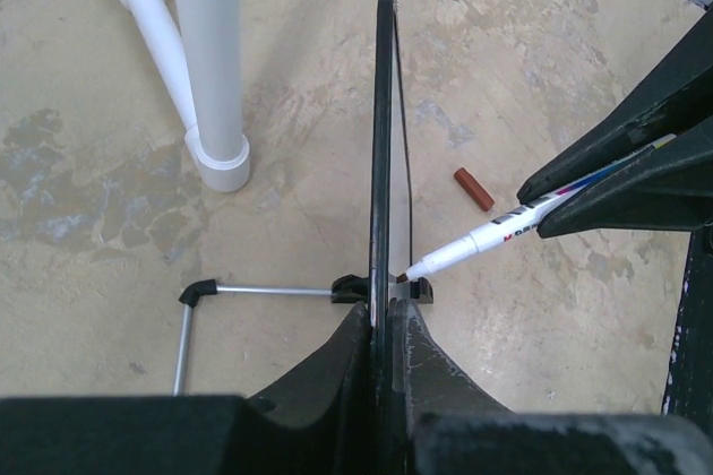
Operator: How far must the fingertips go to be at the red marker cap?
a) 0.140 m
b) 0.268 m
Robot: b
